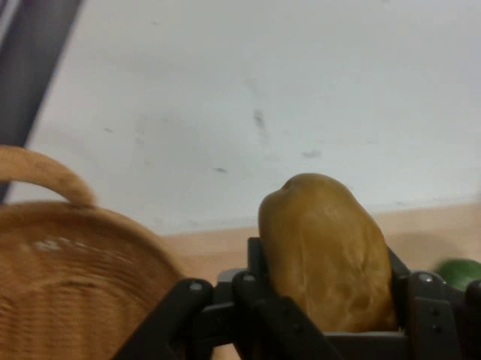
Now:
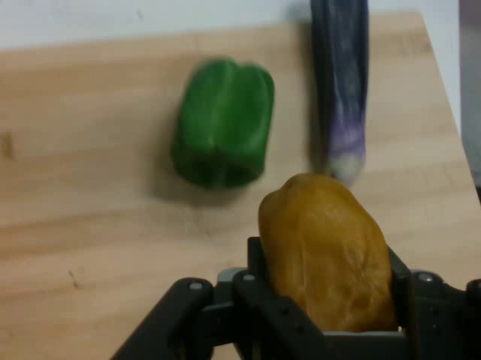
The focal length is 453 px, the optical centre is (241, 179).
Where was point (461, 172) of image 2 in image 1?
out of view
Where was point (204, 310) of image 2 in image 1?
on the gripper
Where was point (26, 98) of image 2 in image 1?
hidden
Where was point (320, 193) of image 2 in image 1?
moved
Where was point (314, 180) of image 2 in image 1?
moved
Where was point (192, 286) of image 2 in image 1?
on the gripper
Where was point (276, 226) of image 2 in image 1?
moved
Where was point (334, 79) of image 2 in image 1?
out of view
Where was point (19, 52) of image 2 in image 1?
hidden
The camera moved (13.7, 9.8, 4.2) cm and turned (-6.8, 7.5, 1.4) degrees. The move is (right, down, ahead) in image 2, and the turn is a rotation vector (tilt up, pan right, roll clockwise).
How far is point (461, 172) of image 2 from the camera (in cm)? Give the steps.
Same point in image 1: out of view, so can't triangulate
Depth: about 34.8 cm
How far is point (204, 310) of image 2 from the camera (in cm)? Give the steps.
Same point in image 1: it moves with the camera, so can't triangulate
Depth: about 12.4 cm
